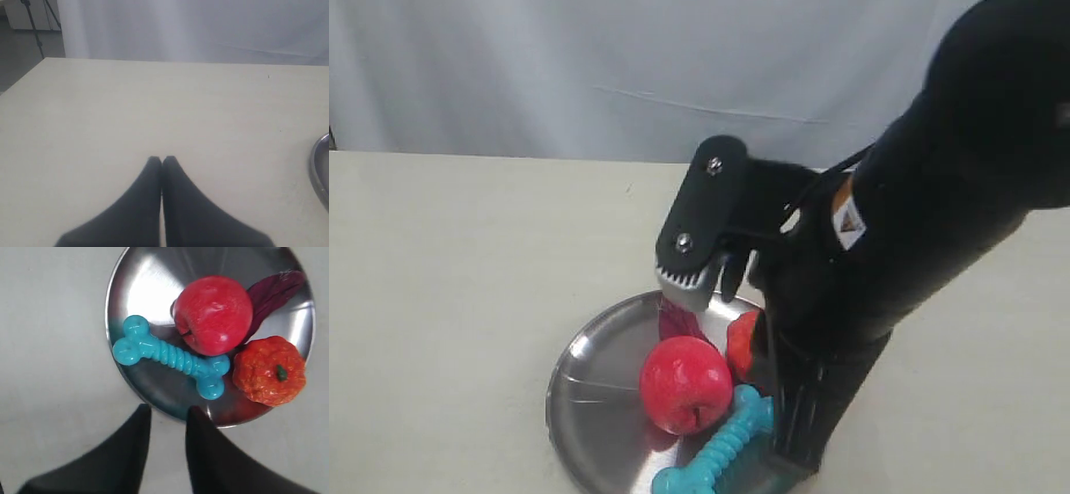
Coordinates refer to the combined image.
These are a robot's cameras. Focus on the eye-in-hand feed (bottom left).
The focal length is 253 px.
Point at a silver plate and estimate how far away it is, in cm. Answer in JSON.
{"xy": [138, 278], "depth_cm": 30.3}
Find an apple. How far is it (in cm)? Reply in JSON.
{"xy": [213, 314], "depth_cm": 24.3}
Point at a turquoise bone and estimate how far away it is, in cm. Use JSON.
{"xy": [172, 356], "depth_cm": 28.6}
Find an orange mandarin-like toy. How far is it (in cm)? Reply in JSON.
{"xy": [270, 370], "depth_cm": 28.5}
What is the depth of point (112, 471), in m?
0.063
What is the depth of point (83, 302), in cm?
29.5
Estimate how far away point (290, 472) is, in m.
0.355
